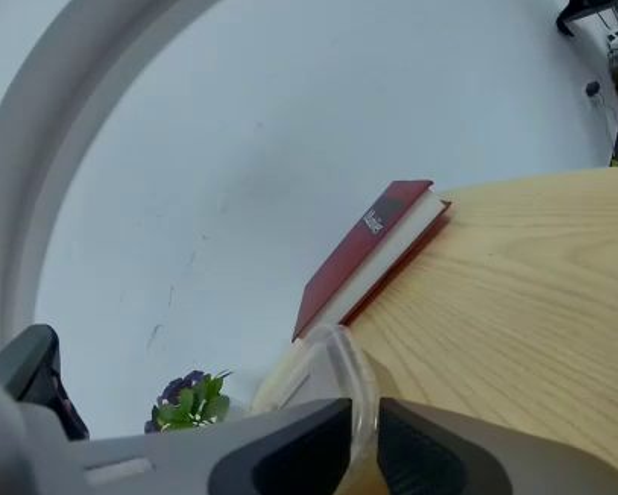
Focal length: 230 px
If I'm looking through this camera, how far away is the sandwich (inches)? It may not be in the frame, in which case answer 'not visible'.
not visible
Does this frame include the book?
yes
